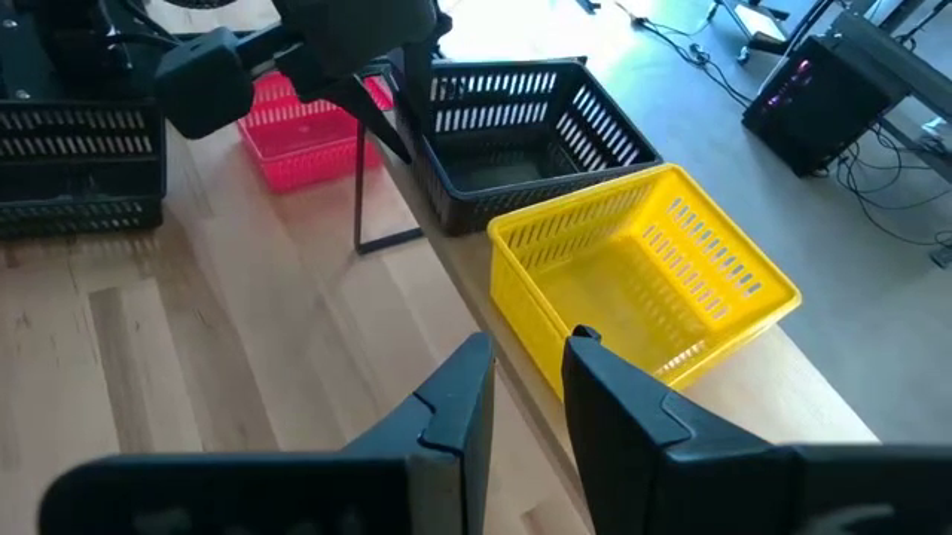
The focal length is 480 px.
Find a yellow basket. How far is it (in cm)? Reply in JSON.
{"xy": [626, 259], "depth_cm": 32.8}
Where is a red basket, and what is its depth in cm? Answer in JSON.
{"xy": [299, 135], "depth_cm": 51.1}
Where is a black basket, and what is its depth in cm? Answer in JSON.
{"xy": [527, 138], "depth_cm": 41.4}
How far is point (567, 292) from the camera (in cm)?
30.2
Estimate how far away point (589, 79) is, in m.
0.391
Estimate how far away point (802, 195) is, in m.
2.343
